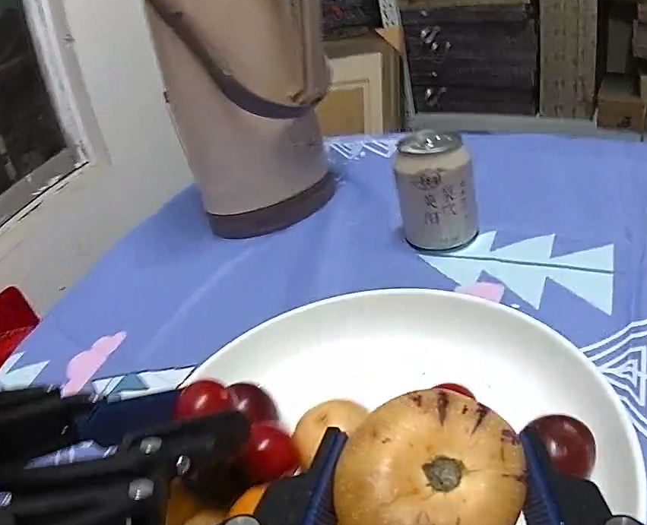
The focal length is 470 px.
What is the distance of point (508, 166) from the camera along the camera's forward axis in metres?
0.49

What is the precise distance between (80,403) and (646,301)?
34.3cm

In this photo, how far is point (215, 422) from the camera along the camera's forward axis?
16.0 cm

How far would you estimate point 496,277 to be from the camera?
13.31 inches

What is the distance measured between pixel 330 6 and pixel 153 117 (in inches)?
26.75

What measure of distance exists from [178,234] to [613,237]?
19.03 inches

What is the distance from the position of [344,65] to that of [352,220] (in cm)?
103.9

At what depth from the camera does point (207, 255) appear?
1.649 feet

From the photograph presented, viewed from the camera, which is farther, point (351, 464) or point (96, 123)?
point (96, 123)

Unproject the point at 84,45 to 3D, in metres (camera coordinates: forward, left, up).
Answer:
(1.205, 0.774, 0.681)

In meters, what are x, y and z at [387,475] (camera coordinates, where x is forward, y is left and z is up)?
(0.090, -0.012, -0.045)

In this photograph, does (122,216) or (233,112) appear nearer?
(233,112)

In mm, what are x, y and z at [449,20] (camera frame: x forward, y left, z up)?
(1201, -324, 718)

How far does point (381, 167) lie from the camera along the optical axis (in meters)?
0.56

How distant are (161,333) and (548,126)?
1219 mm

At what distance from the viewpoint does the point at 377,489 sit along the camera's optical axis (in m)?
0.09

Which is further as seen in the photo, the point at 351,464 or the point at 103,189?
the point at 103,189

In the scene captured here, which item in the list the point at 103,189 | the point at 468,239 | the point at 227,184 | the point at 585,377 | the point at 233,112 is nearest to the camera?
the point at 585,377

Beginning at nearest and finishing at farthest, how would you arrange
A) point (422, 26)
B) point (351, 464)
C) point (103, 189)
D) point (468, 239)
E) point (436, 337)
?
point (351, 464) → point (436, 337) → point (468, 239) → point (422, 26) → point (103, 189)

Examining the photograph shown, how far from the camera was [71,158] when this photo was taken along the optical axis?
135.1 cm

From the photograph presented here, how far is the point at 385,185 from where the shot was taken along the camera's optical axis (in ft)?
1.69

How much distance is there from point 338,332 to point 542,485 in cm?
22.0

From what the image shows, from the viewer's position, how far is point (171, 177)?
5.130ft
